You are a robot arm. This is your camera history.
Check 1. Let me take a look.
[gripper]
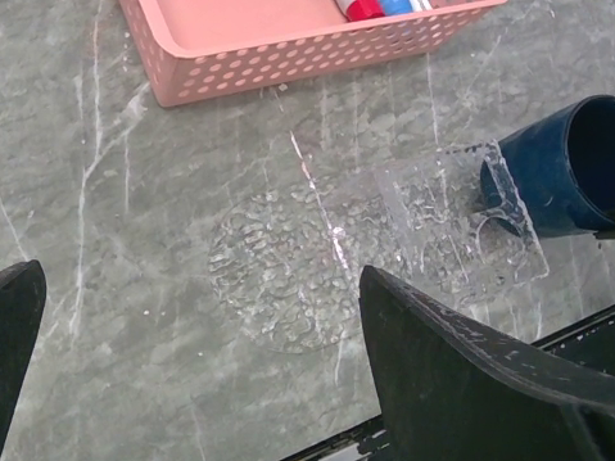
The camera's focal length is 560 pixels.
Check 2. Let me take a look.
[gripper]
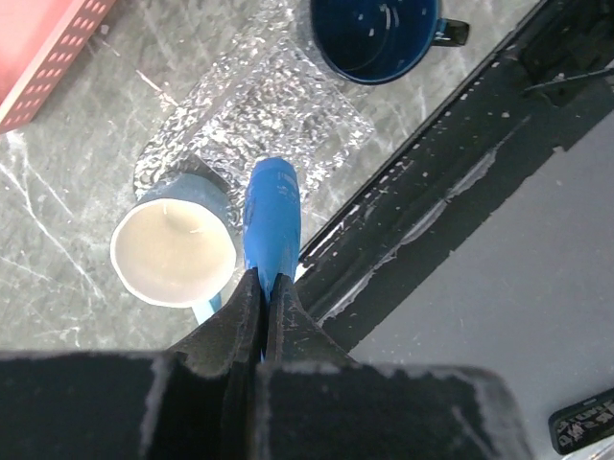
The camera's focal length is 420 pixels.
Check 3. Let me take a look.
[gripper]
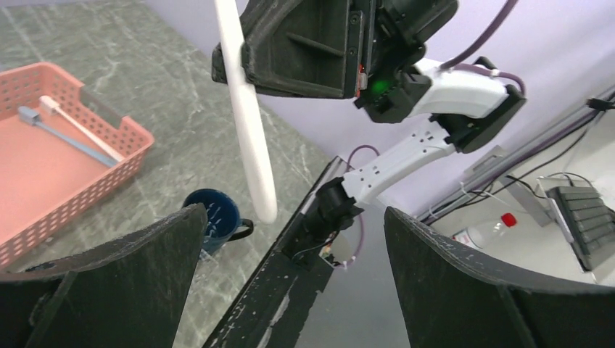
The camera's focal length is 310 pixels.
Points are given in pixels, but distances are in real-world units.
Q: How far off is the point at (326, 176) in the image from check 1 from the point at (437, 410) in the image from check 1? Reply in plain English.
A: distance from the point at (437, 410) in the image from check 1 to the point at (326, 176) in the image from check 1 is roughly 34.4 cm
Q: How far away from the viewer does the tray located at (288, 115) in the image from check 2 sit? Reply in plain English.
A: The depth of the tray located at (288, 115) in the image from check 2 is 37.1 cm.
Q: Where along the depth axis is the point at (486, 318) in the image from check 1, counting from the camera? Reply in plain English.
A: The camera depth at the point at (486, 318) in the image from check 1 is 46.2 cm.
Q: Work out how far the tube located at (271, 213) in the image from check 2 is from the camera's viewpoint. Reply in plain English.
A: Along the camera's viewing axis, the tube located at (271, 213) in the image from check 2 is 17.5 cm out.
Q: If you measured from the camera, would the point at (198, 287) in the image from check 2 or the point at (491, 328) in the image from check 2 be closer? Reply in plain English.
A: From the camera's viewpoint, the closer of the point at (198, 287) in the image from check 2 and the point at (491, 328) in the image from check 2 is the point at (198, 287) in the image from check 2.
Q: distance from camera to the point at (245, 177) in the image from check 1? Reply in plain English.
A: Seen from the camera, the point at (245, 177) in the image from check 1 lies at a depth of 41.0 cm.
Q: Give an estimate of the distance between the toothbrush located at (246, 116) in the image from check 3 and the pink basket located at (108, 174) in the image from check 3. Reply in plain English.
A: From the toothbrush located at (246, 116) in the image from check 3 to the pink basket located at (108, 174) in the image from check 3 it is 40.0 cm.
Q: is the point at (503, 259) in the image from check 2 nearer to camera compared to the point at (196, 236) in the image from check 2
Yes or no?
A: No
